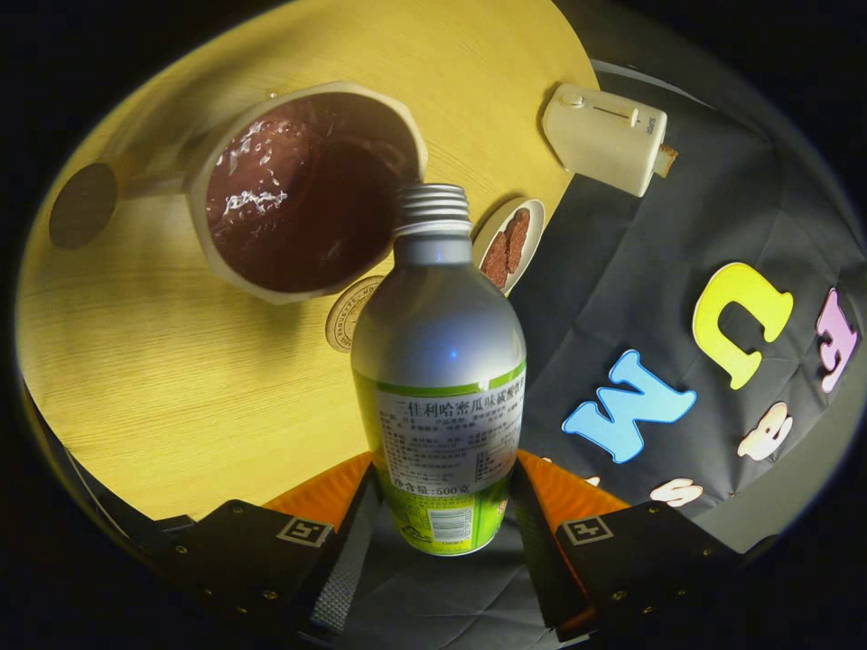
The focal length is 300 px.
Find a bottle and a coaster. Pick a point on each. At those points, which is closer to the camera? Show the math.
Bottle: pixel (440, 362), depth ≈ 8.1 cm
Coaster: pixel (345, 316), depth ≈ 29.4 cm
Comparison: 8.1 < 29.4
Answer: bottle
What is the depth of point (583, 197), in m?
0.610
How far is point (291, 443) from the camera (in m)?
0.346
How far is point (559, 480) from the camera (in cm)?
10.4
